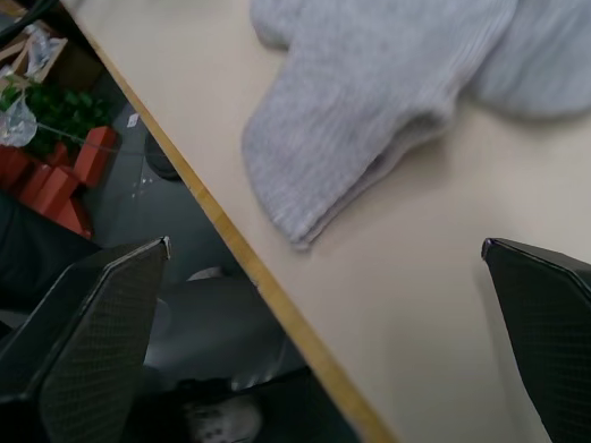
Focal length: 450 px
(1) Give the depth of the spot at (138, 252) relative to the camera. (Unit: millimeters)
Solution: It's about 89 mm away.
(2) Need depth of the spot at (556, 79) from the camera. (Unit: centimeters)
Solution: The camera is 11.6 cm from the spot at (556, 79).
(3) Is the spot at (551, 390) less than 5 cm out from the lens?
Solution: no
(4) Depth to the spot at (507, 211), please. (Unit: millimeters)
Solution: I'd estimate 115 mm.
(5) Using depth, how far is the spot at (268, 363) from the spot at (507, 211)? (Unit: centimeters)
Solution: Just about 36.5 cm.
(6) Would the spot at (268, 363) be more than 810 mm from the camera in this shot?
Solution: no
